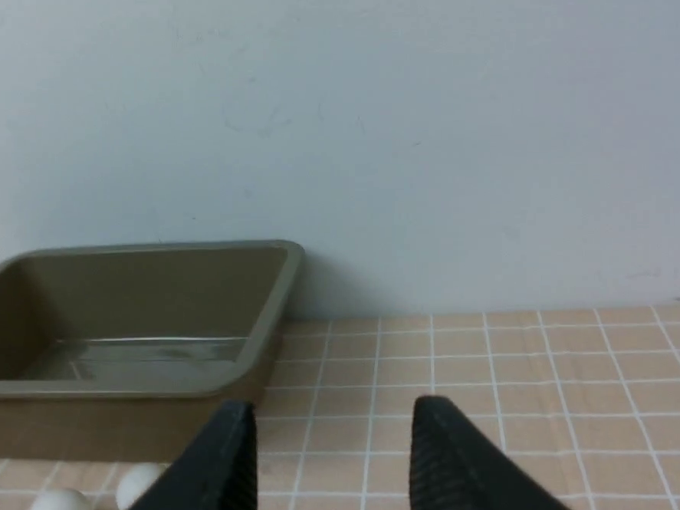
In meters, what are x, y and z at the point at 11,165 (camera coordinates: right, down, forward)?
(-0.312, -0.085, 0.651)

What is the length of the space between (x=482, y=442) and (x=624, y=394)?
0.484 m

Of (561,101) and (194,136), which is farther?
(194,136)

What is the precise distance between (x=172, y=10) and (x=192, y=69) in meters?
0.049

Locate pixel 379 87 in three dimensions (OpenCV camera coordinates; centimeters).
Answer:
(3.2, -13.9, 57.9)

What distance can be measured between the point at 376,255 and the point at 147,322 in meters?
0.237

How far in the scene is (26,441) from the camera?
1.719 feet

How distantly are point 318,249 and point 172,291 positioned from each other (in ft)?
0.482

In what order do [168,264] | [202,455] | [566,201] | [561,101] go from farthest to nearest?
[168,264], [566,201], [561,101], [202,455]

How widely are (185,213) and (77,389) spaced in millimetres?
234

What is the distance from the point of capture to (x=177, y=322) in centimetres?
67.6

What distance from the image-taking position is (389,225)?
63.6cm

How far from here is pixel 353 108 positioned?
1.934 feet

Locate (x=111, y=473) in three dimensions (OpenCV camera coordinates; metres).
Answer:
(-0.172, 0.165, 0.516)

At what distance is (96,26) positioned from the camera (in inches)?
22.88

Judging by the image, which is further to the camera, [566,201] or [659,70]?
[566,201]

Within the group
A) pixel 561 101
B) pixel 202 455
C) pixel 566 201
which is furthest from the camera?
pixel 566 201

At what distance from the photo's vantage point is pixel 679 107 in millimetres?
562

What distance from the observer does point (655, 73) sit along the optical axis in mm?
551

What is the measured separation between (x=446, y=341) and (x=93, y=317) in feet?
1.148

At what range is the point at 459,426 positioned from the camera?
0.338 ft

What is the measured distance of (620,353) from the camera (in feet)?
1.904

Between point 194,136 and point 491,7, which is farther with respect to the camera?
point 194,136
